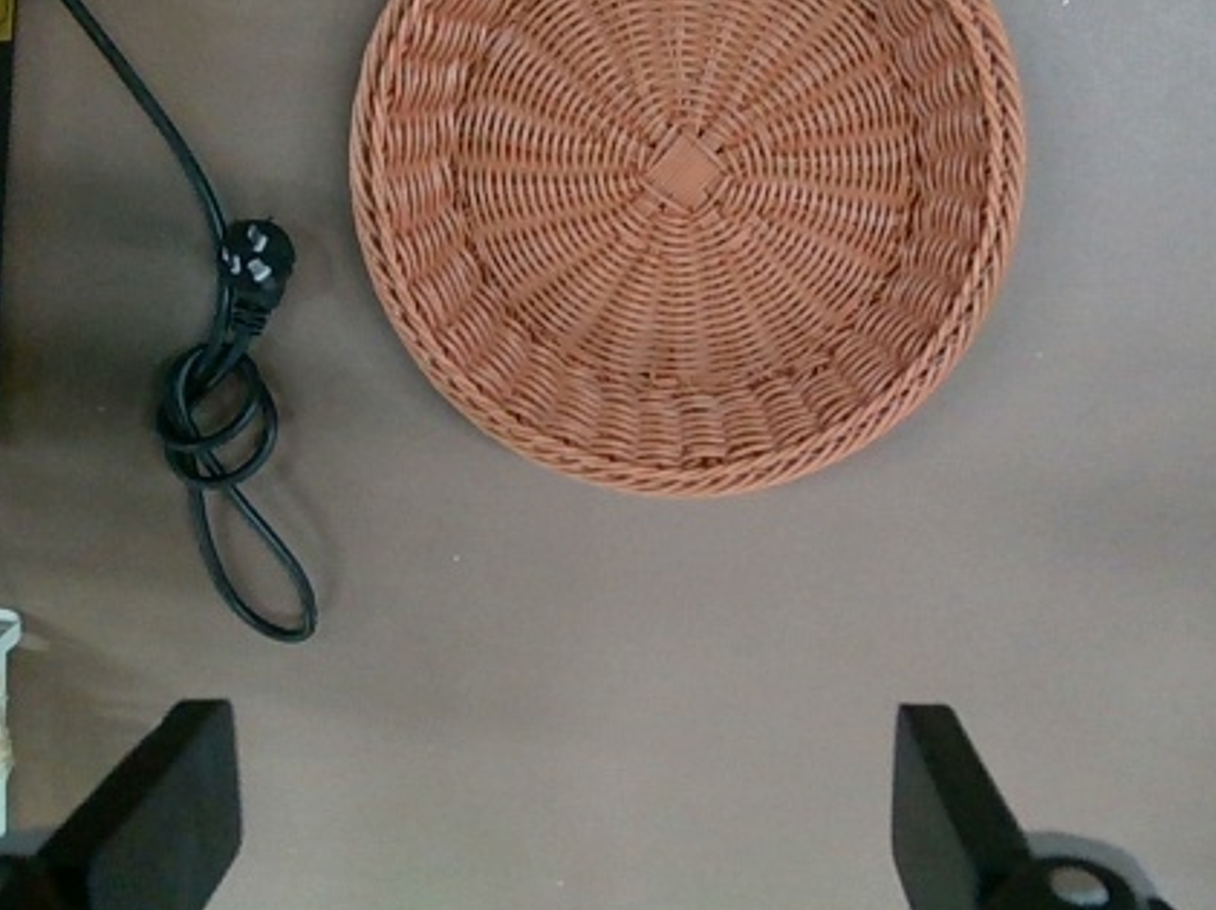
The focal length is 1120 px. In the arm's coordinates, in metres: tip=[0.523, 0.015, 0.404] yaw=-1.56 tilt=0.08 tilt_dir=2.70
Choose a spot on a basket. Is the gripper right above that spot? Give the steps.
Basket: pixel (688, 148)
Where the gripper would land: (654, 282)
Gap right in the image ~ 0.017 m
Gap up in the image ~ 0.063 m
Image right, in the arm's axes = (cos(yaw), sin(yaw)) = (cos(-1.56), sin(-1.56)) = (0.011, -1.000)
Image up, in the arm's axes = (-sin(yaw), cos(yaw)) = (1.000, 0.011)
Move = gap right * image right + gap up * image up = 0.017 * (0.011, -1.000) + 0.063 * (1.000, 0.011) = (0.063, -0.016) m
New position = tip + move = (0.523, 0.015) + (0.063, -0.016) = (0.586, -0.001) m
Length of the move = sqrt(0.063**2 + (-0.016)**2) = 0.065 m
Lined up (within 0.02 m)? 0.065 >= 0.02, so no
